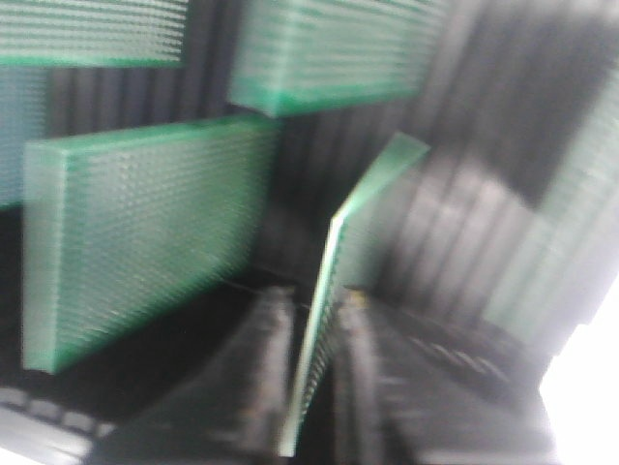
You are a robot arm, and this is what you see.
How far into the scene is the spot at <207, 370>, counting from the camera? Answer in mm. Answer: 81 mm
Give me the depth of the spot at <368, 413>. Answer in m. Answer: 0.066 m
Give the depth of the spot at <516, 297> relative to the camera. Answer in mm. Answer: 178 mm
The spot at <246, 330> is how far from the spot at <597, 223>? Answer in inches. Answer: 5.2 in
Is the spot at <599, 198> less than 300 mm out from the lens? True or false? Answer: True
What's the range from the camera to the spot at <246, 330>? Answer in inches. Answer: 3.8 in
